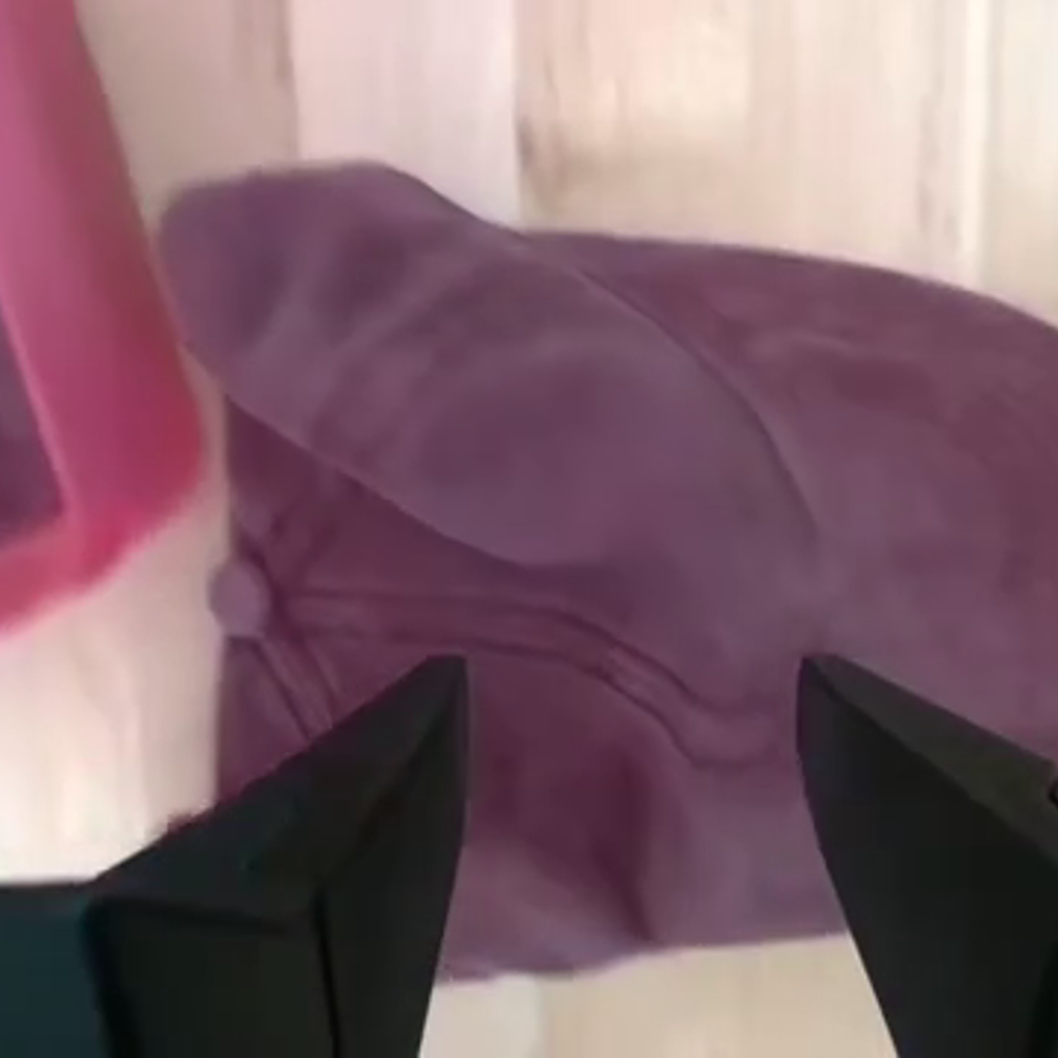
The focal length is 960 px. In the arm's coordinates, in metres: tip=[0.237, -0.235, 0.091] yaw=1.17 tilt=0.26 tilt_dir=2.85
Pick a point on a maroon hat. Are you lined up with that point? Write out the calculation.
Maroon hat: at (721, 559)
Going straight down, the gripper lands at: (619, 614)
Offset right in the image: about 0.018 m
Offset up in the image: about 0.011 m
Image right, in the arm's axes = (cos(yaw), sin(yaw)) = (cos(1.17), sin(1.17)) = (0.390, 0.921)
Image up, in the arm's axes = (-sin(yaw), cos(yaw)) = (-0.921, 0.390)
Move = offset right * image right + offset up * image up = 0.018 * (0.390, 0.921) + 0.011 * (-0.921, 0.390) = (-0.003, 0.021) m
Goal = tip + move = (0.237, -0.235) + (-0.003, 0.021) = (0.234, -0.214) m
Length of the move = sqrt((-0.003)^2 + 0.021^2) = 0.021 m
Lined up (within 0.02 m)? 0.021 >= 0.02, so no
